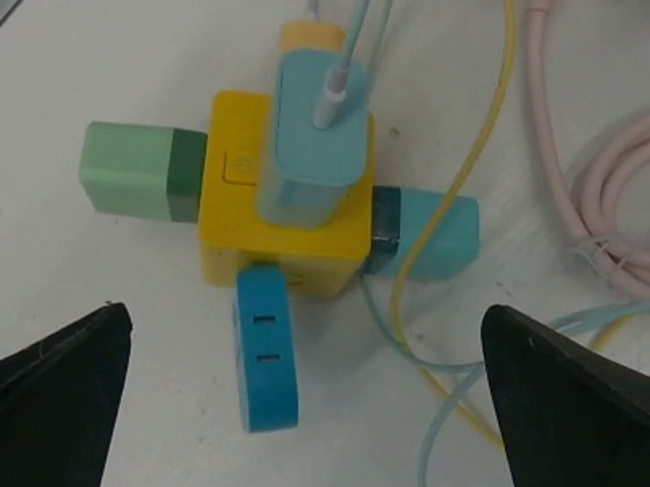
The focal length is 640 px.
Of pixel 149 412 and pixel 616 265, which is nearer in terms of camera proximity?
pixel 616 265

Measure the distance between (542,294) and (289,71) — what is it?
15.5cm

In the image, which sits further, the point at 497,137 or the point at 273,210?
the point at 497,137

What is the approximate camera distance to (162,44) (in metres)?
0.313

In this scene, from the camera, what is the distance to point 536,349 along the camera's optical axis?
118mm

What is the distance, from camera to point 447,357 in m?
0.279

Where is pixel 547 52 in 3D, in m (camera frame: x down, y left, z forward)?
(-0.083, -0.096, 0.276)

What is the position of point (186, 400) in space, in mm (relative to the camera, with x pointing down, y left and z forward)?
(75, 67, 302)

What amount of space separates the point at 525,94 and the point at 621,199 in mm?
60

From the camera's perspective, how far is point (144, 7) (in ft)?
1.035

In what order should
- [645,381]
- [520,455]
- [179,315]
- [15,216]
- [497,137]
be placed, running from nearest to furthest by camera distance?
[645,381] → [520,455] → [497,137] → [179,315] → [15,216]

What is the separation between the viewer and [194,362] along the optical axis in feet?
0.990

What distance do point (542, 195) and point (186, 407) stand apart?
0.623ft

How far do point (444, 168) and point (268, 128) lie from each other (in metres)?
0.119

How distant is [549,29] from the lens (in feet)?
0.906

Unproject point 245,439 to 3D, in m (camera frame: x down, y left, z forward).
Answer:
(0.092, 0.037, 0.295)

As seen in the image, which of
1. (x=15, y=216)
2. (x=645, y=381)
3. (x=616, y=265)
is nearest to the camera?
(x=645, y=381)

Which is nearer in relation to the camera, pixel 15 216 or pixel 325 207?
pixel 325 207

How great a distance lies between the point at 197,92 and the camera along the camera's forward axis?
30.8 centimetres

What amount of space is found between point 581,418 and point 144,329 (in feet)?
0.808

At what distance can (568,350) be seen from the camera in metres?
0.114

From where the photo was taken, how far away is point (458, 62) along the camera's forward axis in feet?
0.931

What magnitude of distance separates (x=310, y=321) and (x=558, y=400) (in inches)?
7.52
